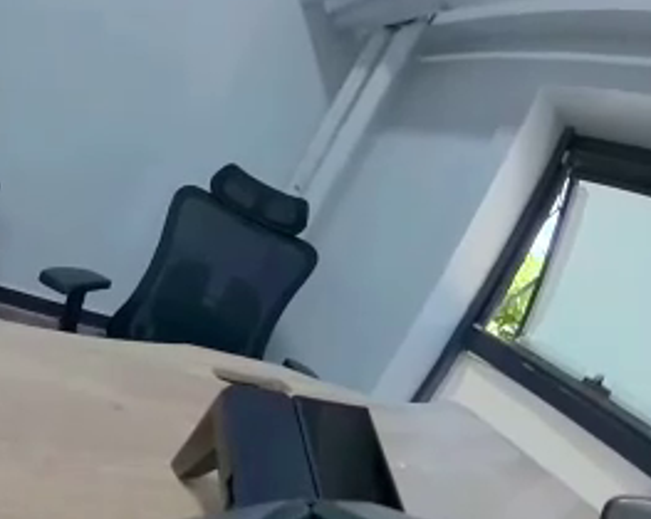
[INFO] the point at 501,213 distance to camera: 1.22m
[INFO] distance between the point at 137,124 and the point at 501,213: 1.46m
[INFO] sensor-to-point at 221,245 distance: 1.13m
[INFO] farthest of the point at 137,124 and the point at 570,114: the point at 137,124
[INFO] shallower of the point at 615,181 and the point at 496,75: the point at 615,181
